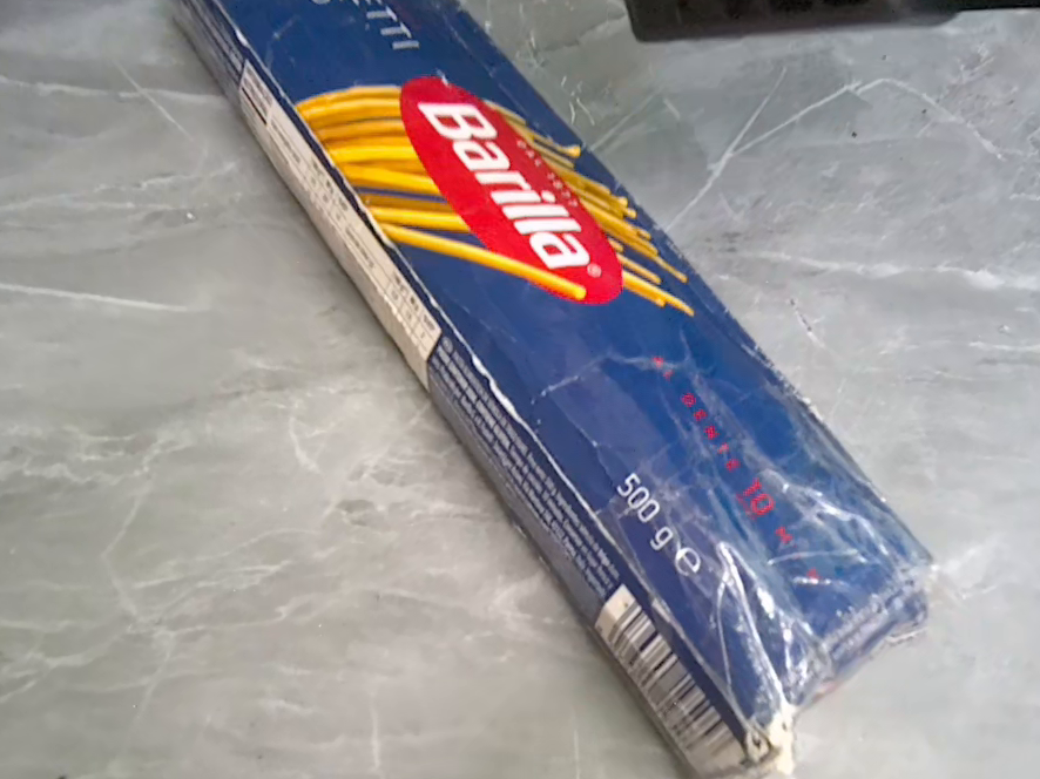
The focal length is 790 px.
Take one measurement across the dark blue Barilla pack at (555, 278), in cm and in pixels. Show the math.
Real size ~ 7.2 cm
Endpoints: (423, 382), (641, 211)
Size in the image = sqrt((641 - 423)**2 + (382 - 211)**2) = 277 px
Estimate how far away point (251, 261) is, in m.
0.218
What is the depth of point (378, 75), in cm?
21.0
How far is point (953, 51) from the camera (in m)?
0.366
